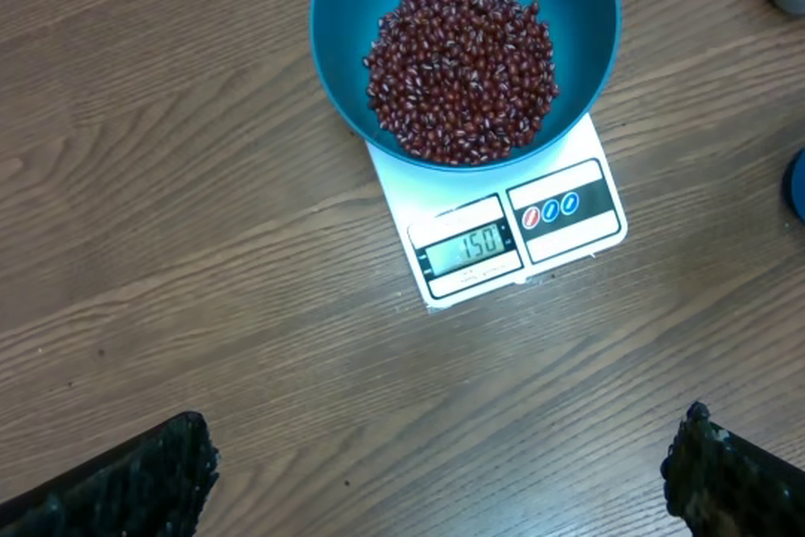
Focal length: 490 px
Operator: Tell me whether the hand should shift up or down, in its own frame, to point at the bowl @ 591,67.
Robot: Up
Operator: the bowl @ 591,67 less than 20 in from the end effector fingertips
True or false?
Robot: True
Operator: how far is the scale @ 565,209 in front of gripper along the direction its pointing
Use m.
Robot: 0.251 m
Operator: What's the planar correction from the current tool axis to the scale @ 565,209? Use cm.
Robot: Right 8.1 cm and down 3.9 cm
